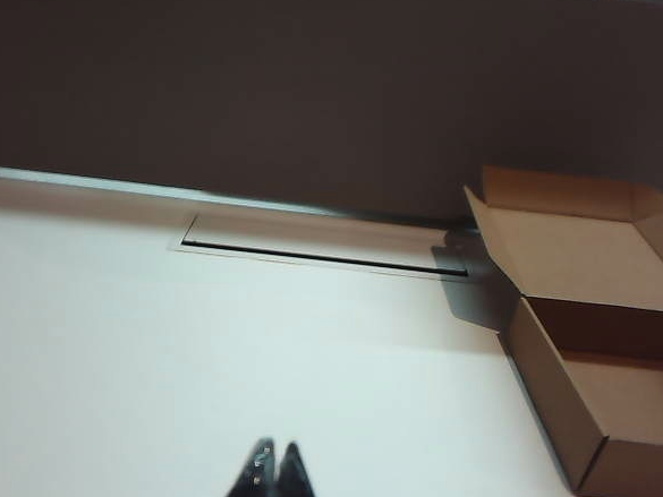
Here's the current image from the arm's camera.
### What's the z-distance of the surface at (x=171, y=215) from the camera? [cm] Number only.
73.1

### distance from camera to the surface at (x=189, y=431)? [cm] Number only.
40.2

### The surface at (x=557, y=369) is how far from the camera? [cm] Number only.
43.7

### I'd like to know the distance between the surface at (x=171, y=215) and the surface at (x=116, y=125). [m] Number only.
0.145

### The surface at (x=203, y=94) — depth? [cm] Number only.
69.6

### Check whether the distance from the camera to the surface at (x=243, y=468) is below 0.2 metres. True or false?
False

